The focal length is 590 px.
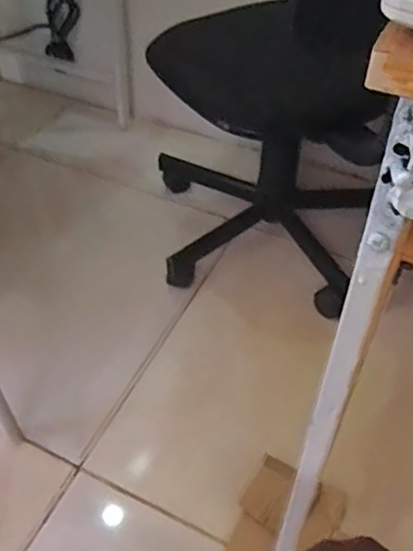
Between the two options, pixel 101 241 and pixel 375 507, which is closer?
pixel 375 507

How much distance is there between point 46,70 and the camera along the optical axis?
1.560 m

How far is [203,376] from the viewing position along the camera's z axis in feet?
3.301

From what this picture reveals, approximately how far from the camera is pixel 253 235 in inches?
44.34

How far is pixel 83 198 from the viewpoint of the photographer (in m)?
1.278

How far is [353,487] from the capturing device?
88.3 cm

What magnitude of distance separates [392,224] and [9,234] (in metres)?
1.089

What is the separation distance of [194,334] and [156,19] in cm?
83.2

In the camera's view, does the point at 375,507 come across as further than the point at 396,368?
No

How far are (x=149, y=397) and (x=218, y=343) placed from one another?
156mm

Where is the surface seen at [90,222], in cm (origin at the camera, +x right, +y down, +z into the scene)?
(-24.4, -11.3, 123.9)

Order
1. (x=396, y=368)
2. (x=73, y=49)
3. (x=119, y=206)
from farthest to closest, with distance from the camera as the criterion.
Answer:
(x=73, y=49)
(x=119, y=206)
(x=396, y=368)

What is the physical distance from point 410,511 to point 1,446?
597 millimetres

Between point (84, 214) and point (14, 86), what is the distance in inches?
22.61

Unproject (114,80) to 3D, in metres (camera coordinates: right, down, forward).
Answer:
(-0.244, -0.514, 1.526)

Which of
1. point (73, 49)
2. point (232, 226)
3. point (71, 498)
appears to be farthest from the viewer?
point (73, 49)

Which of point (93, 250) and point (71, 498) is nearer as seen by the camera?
point (71, 498)

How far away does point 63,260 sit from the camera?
119.4 centimetres

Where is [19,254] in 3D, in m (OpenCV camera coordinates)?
(-0.381, -0.042, 1.197)

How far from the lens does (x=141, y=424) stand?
93.6cm

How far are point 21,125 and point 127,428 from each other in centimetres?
99.1

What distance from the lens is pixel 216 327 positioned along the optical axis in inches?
41.89

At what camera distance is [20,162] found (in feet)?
4.429
